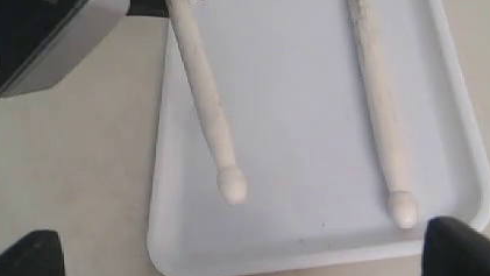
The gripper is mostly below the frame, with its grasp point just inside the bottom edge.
need to line the fingers up with the tray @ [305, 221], which way, left or right?
right

What's the forward offset of the tray from the fingertips along the tool axis?
7.3 inches

